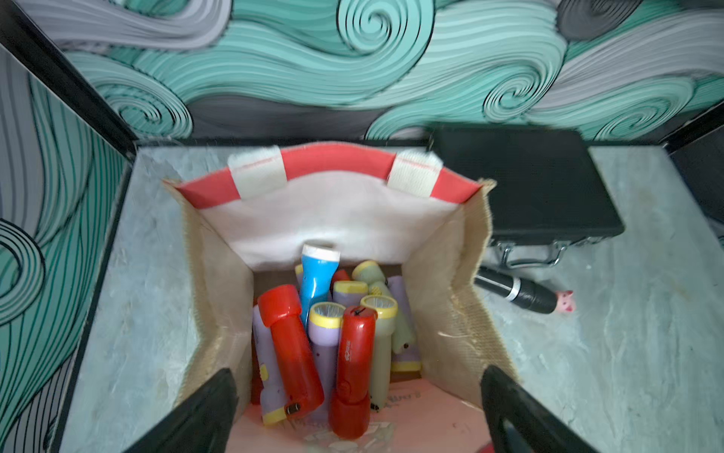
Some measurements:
depth diff pixel (646, 244) - pixel (456, 196): 10.8 in
estimated depth of pixel (299, 226): 10.3 in
pixel (539, 417) observed depth: 2.6 in
